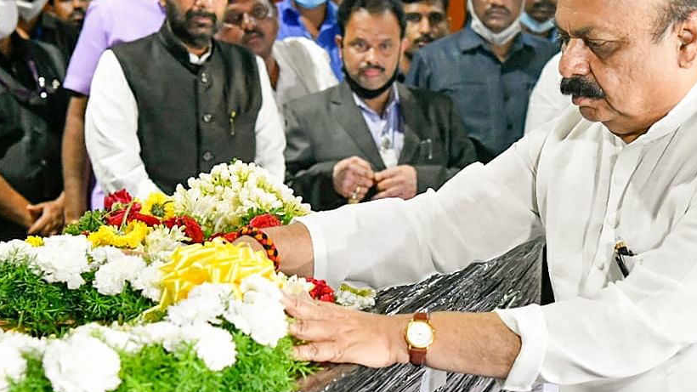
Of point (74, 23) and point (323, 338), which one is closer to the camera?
point (323, 338)

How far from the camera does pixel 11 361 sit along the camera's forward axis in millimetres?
1725

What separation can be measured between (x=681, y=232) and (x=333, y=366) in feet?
2.15

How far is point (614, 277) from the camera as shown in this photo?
226 cm

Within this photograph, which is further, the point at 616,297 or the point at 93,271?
the point at 93,271

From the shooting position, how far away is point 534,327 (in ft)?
6.64

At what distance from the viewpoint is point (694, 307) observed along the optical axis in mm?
2018

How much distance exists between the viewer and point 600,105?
2.20 meters

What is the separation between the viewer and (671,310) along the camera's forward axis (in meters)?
2.01

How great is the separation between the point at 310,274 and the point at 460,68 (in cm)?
389

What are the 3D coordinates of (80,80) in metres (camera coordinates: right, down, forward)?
(-1.17, -0.50, 5.12)

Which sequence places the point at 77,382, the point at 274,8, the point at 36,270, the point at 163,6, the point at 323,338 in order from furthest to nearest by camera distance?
the point at 274,8, the point at 163,6, the point at 36,270, the point at 323,338, the point at 77,382

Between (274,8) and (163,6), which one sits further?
(274,8)

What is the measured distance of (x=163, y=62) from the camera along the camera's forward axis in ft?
15.7

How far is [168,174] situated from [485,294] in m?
1.50

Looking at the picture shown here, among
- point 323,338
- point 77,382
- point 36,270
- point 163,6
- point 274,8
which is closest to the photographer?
point 77,382

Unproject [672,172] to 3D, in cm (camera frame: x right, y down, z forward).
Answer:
(61, -4, 221)

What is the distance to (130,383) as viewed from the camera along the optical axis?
175 cm

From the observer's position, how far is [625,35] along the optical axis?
6.96ft

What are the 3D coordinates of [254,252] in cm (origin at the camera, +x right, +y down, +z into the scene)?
(-19, 11, 239)

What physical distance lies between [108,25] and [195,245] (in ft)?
10.5

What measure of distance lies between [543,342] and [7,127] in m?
3.79

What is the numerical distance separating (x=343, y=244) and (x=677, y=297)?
81 cm
